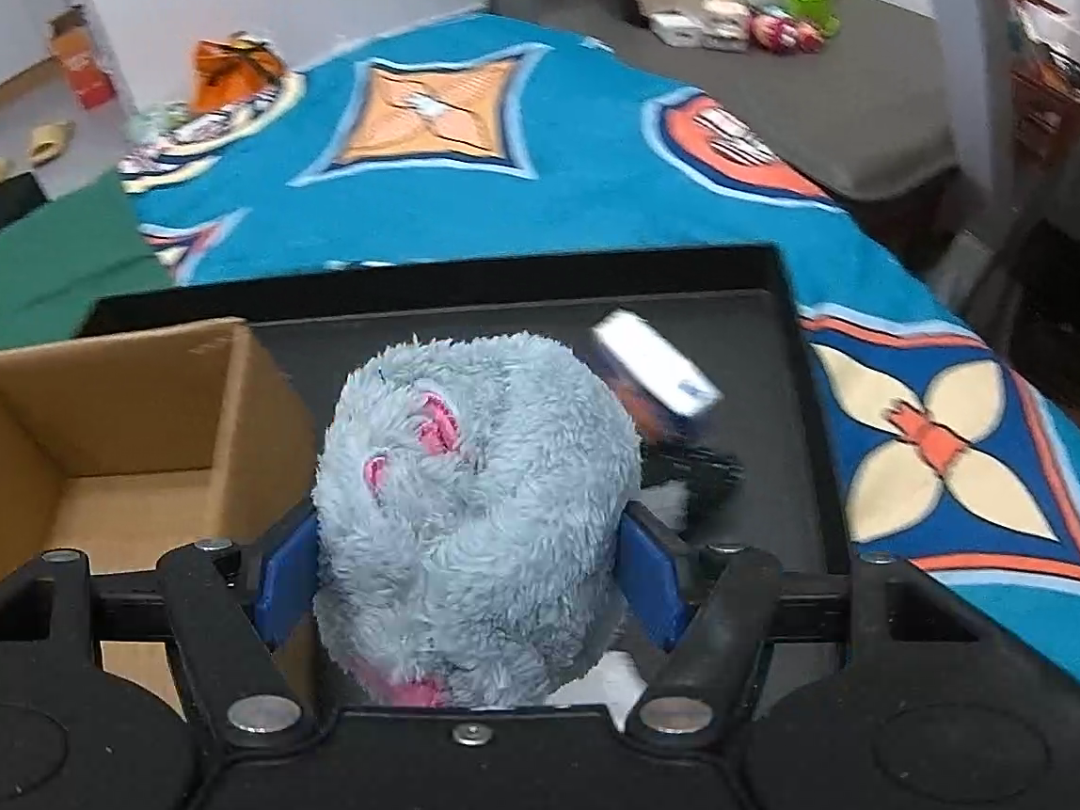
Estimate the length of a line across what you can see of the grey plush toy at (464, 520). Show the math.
Actual span ≈ 5.0 cm
Endpoints: (320, 520), (617, 520)
Span in pixels = 617 - 320 = 297 px
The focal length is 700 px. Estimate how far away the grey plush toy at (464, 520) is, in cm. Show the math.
Distance from the camera = focal length · actual span / span in pixels = 700 · 5.0 / 297 = 11.8 cm
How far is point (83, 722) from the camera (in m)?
0.049
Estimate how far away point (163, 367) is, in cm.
26.8
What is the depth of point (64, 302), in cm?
46.3
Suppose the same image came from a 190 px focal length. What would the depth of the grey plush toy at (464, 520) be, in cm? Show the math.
Distance from the camera = focal length · actual span / span in pixels = 190 · 5.0 / 297 = 3.2 cm
